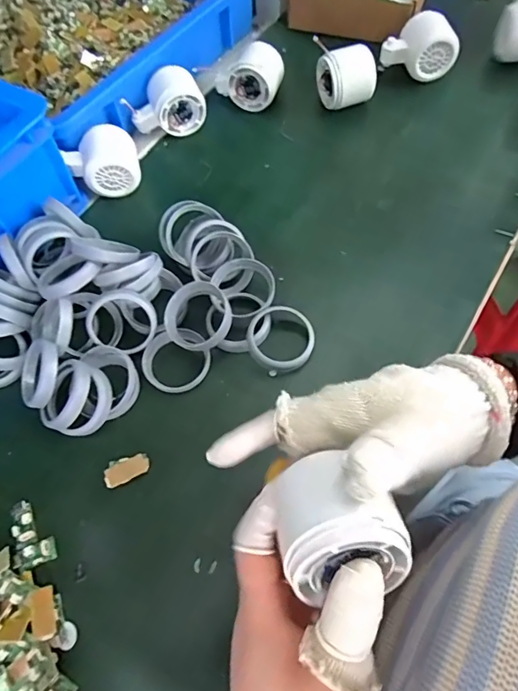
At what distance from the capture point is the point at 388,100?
563mm

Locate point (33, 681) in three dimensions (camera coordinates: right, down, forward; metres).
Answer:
(-0.149, 0.223, 0.309)

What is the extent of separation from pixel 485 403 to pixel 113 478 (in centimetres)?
27.5

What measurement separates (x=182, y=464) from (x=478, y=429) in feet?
0.738

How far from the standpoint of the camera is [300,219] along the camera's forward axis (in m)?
0.485

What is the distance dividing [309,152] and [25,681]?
53.9cm

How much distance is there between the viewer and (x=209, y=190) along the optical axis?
52.7 cm

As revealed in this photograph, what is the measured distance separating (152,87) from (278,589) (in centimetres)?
55.1

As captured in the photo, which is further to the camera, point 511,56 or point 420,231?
point 511,56

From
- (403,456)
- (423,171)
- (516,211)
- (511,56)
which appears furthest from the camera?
(511,56)

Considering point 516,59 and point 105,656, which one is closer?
point 105,656

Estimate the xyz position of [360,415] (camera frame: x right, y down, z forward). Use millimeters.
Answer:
(55, 38, 252)

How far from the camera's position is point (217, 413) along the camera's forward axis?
15.65 inches

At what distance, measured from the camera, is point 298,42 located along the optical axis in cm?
63.3

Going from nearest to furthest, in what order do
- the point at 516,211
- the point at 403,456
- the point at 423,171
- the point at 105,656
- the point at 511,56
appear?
the point at 403,456, the point at 105,656, the point at 516,211, the point at 423,171, the point at 511,56

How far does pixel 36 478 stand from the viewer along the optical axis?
0.375m

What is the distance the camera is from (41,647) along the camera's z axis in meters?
0.317

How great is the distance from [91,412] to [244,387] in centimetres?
13.2

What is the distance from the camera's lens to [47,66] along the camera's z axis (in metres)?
0.595

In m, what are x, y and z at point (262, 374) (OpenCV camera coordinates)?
(0.003, 0.026, 0.410)

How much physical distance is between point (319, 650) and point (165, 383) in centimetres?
25.4

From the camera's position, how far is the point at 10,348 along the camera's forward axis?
0.416 m

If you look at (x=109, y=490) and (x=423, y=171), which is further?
(x=423, y=171)
